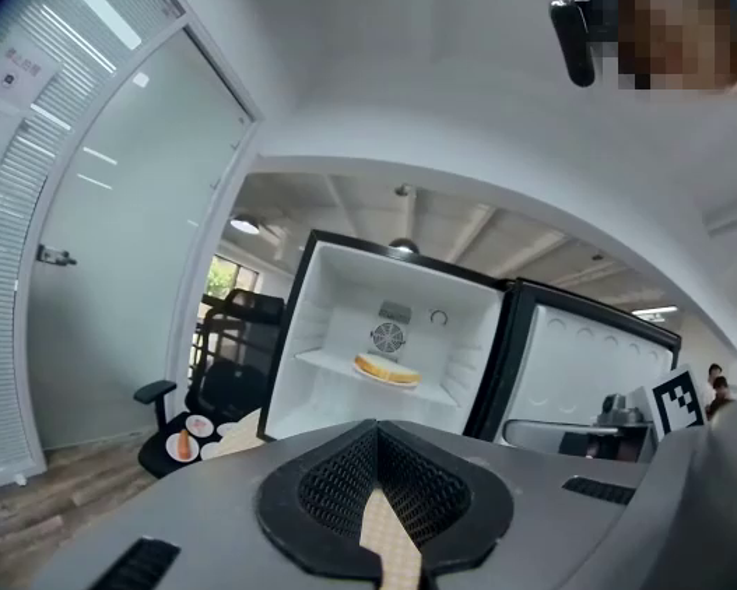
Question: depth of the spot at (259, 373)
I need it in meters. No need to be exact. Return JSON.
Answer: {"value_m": 0.98}

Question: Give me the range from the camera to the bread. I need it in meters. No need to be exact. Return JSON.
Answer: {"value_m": 0.40}

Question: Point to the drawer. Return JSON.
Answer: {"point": null}

